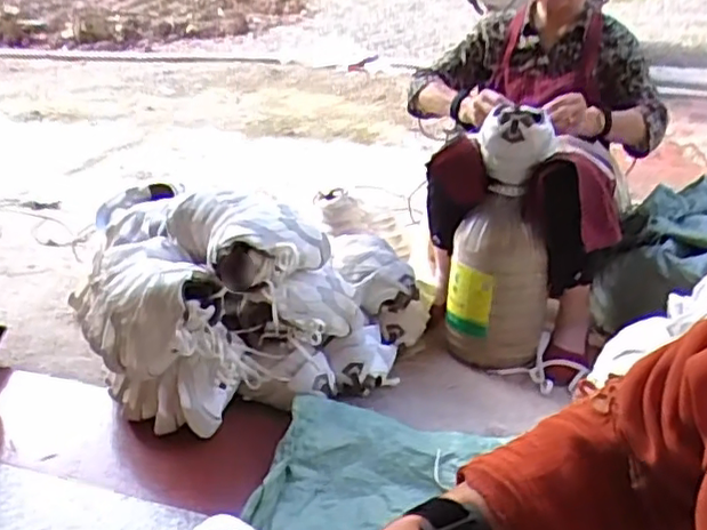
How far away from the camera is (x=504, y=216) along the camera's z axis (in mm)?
1455

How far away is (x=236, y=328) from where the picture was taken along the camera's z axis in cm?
127.3

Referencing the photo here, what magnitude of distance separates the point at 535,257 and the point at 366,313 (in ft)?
1.237

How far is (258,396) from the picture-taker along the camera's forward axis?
4.143 feet

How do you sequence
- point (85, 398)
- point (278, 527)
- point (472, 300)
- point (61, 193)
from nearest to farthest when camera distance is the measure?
1. point (278, 527)
2. point (85, 398)
3. point (472, 300)
4. point (61, 193)

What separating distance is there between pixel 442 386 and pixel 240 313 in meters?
0.464

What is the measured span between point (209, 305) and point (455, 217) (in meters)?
0.664

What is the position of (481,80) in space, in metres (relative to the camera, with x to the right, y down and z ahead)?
(0.334, -0.484, 1.842)

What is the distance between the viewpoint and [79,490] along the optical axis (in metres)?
1.081

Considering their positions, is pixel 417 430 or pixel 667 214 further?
pixel 667 214

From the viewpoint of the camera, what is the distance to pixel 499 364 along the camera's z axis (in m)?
1.519

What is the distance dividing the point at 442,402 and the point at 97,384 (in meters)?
0.676

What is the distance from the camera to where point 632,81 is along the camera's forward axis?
5.550ft

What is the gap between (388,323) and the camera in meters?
1.475

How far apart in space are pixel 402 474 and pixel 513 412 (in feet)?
1.091

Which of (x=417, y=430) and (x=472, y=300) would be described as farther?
(x=472, y=300)

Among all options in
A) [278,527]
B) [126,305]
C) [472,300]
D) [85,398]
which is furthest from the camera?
[472,300]

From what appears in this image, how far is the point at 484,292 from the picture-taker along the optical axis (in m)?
1.471

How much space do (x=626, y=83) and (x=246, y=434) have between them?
1241 mm

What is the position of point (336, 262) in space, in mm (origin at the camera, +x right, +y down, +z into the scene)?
(-37, -6, 1492)

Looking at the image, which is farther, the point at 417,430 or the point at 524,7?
the point at 524,7

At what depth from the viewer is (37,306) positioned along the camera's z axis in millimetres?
1708

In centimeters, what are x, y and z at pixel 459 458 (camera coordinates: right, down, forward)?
(17.0, 31.2, 113.0)
